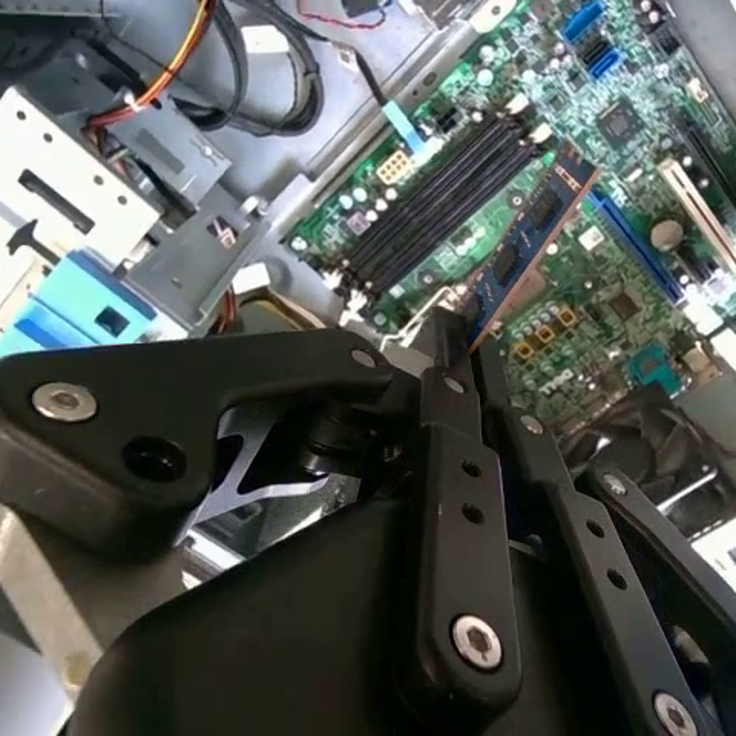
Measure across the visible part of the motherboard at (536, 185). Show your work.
Real size: about 24.6 cm
Edge pixels: (437, 89), (711, 355)
Size in the image = sqrt((711 - 437)^2 + (355 - 89)^2) = 382 px
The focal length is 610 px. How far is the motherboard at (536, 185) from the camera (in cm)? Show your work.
Depth = focal length * real size / size in the image = 610 * 24.6 / 382 = 39.3 cm
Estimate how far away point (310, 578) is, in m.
0.069
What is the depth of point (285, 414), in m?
0.101
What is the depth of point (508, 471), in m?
0.110
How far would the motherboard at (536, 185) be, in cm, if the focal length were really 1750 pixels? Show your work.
Depth = focal length * real size / size in the image = 1750 * 24.6 / 382 = 112.7 cm
